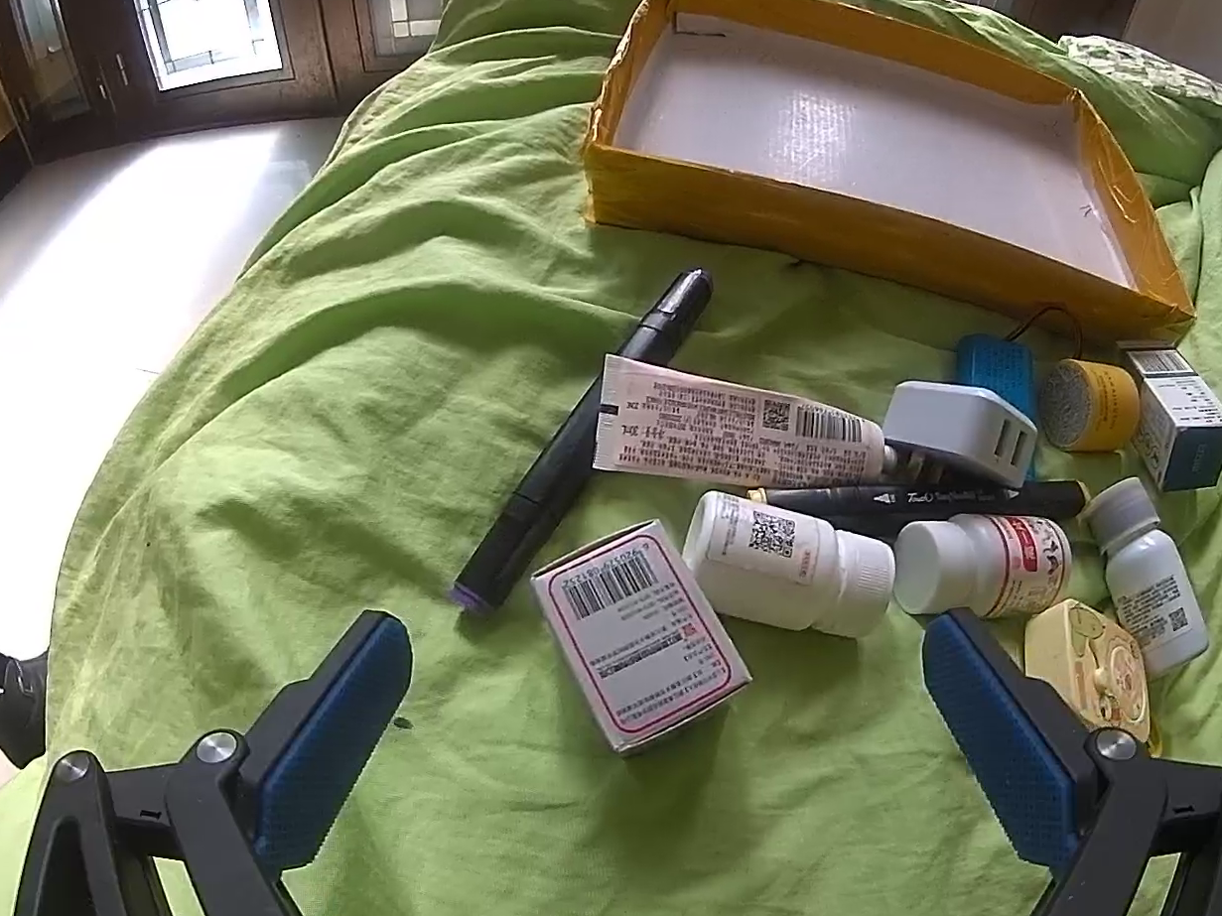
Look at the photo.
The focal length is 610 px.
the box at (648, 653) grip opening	1.3 inches
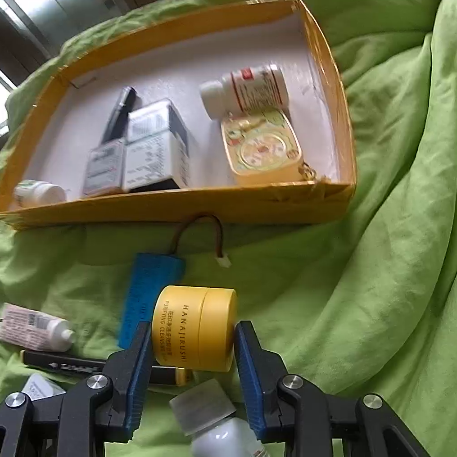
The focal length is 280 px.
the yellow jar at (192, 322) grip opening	1.3 inches
